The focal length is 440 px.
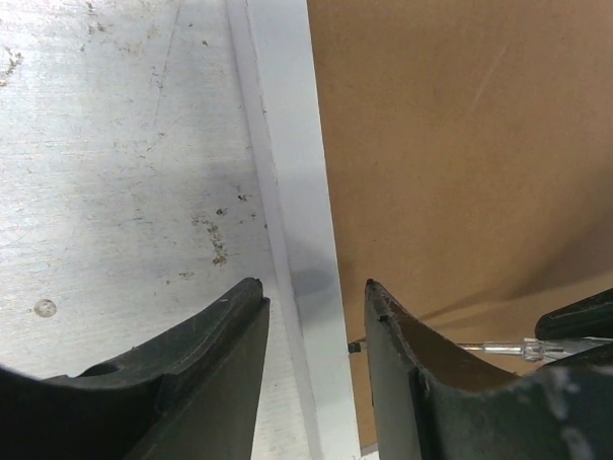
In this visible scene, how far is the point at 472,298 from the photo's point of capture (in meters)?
0.188

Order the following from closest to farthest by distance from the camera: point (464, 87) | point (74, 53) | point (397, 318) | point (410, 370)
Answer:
point (410, 370)
point (397, 318)
point (74, 53)
point (464, 87)

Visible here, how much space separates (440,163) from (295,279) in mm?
69

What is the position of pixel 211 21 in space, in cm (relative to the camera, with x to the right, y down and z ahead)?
(-3.0, -6.6, 14.0)

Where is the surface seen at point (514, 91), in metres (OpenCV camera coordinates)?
(0.079, -0.052, 0.163)

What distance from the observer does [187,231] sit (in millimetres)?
161

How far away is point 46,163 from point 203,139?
4.8 centimetres

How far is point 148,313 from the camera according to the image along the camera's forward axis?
0.166 metres

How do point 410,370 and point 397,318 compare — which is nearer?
point 410,370

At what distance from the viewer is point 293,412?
20.6 cm

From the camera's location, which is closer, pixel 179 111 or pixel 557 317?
pixel 179 111

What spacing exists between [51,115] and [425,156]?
122mm

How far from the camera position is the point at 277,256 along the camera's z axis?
0.523 feet

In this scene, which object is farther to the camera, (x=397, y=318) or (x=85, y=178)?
(x=85, y=178)

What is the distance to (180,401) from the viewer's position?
0.067m

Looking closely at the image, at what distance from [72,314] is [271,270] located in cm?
7.3

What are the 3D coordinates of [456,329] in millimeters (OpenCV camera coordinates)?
(67, 44, 190)

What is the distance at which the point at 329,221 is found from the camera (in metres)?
0.148

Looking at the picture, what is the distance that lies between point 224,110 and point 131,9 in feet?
0.128

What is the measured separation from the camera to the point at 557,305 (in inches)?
8.19

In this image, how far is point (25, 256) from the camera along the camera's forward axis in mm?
146

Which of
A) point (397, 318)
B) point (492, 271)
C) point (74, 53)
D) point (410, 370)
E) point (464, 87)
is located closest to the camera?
point (410, 370)

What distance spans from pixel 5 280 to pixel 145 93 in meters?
0.076
